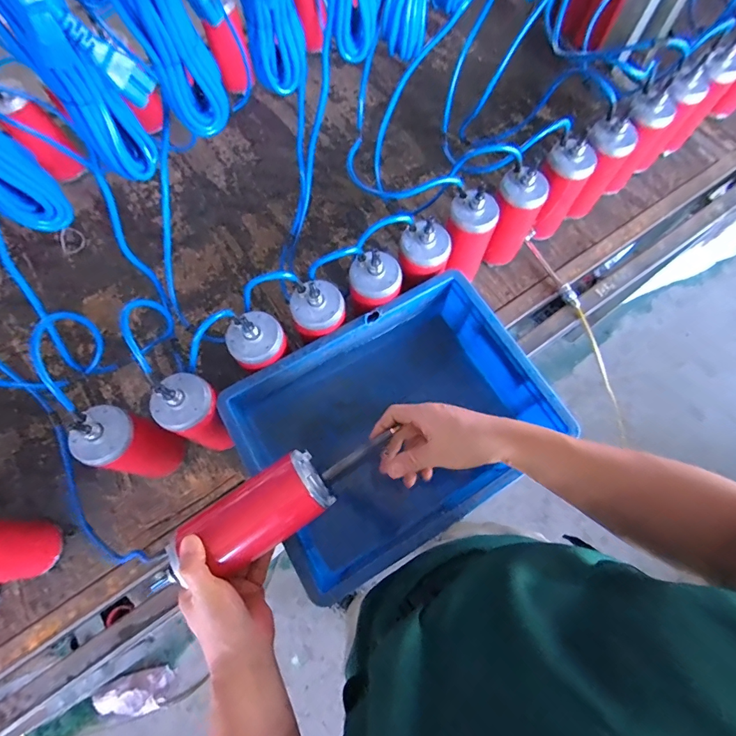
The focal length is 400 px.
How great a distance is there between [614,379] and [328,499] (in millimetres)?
1403

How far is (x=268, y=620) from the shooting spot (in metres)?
0.442

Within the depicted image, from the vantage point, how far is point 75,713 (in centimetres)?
122.3

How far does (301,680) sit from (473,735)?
1.234m

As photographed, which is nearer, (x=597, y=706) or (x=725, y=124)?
(x=597, y=706)

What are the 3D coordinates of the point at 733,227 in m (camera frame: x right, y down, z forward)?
(1.348, -0.520, 1.493)

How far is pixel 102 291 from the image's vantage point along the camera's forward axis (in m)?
0.766

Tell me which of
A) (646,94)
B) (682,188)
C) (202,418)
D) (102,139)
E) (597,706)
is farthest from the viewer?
(682,188)

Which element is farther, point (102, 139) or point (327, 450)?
point (327, 450)

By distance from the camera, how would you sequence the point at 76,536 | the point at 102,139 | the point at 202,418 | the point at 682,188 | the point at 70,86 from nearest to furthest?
the point at 70,86
the point at 102,139
the point at 202,418
the point at 76,536
the point at 682,188

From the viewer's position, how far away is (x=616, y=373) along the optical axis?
4.933 feet

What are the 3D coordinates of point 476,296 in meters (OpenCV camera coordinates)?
(0.160, -0.104, 0.593)

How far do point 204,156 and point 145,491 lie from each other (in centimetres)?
68.6

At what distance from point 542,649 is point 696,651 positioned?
0.274 ft

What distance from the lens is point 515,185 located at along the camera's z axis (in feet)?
2.092

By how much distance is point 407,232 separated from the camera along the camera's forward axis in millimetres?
597

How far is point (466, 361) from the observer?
26.63 inches

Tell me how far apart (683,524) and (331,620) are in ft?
3.801

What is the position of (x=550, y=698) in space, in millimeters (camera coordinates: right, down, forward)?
(98, 177, 216)

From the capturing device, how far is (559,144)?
0.644 metres

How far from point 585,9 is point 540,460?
0.947 metres

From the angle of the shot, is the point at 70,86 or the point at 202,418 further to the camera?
the point at 202,418

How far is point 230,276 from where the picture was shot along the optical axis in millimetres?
770
